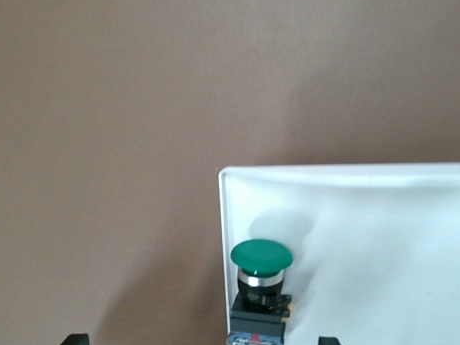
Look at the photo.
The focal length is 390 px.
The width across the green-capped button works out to 1.5 inches.
